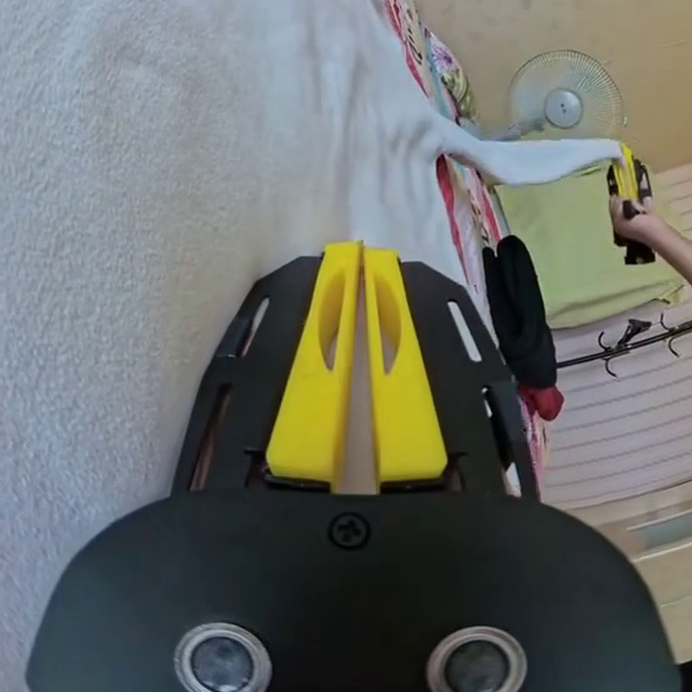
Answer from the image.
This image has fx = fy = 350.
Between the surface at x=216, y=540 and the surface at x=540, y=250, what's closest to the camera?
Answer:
surface at x=216, y=540
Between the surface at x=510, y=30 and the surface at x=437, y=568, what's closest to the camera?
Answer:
surface at x=437, y=568
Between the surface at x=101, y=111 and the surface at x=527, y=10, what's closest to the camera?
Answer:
surface at x=101, y=111
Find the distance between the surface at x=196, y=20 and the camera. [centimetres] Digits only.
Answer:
10.3
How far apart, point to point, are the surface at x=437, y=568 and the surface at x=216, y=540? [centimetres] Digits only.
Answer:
3.5
